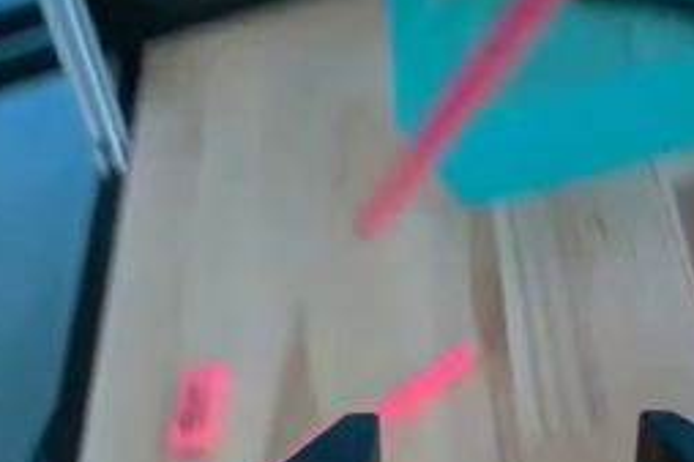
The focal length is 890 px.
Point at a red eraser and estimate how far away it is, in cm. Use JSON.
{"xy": [203, 392], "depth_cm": 44.8}
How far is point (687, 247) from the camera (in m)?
0.408
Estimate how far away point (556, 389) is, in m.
0.392
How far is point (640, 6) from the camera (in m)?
0.491
